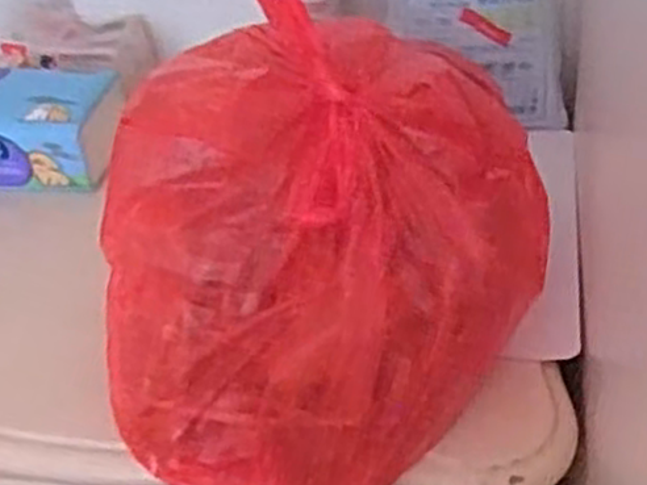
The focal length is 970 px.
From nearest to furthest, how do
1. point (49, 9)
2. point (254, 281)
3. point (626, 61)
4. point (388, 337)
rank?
1. point (388, 337)
2. point (254, 281)
3. point (626, 61)
4. point (49, 9)

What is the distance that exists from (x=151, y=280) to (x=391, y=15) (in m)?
0.31

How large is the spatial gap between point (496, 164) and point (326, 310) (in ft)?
0.43

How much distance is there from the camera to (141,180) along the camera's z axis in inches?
22.67

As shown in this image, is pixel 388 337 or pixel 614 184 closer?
pixel 388 337

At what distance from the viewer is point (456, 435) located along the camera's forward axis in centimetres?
55.4

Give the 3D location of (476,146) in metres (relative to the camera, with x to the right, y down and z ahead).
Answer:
(0.086, -0.054, 0.536)

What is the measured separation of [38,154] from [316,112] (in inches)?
11.36

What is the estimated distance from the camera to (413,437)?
531mm

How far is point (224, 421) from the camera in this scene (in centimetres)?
53.3

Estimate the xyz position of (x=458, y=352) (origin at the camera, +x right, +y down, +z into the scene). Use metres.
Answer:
(0.072, 0.059, 0.517)

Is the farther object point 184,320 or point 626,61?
point 626,61

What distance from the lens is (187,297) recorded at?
22.40 inches

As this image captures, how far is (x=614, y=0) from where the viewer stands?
2.260ft

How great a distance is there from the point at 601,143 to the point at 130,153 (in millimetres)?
348

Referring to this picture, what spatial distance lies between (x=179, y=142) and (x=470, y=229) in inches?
6.75

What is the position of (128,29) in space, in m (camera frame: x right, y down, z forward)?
(-0.165, -0.183, 0.856)

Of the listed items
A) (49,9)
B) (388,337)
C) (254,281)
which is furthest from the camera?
(49,9)

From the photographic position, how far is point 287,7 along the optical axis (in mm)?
557

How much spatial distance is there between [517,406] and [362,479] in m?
0.10

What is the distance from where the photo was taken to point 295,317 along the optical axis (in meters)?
0.51

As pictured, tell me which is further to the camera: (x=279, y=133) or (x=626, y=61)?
(x=626, y=61)

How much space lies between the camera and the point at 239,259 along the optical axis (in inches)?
22.09
